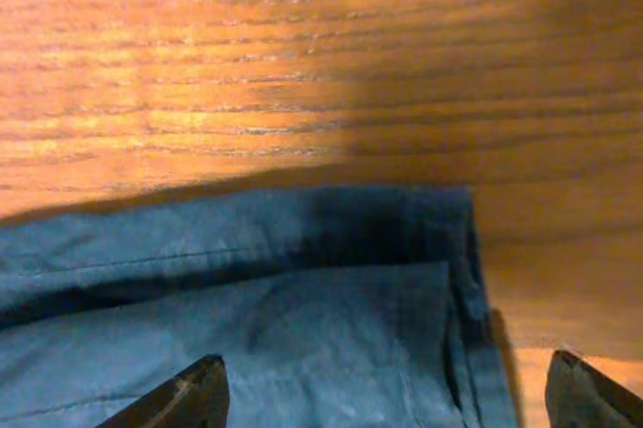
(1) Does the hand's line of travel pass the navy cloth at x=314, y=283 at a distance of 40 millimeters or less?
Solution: yes
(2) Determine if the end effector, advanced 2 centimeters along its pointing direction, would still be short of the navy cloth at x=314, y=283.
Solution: yes
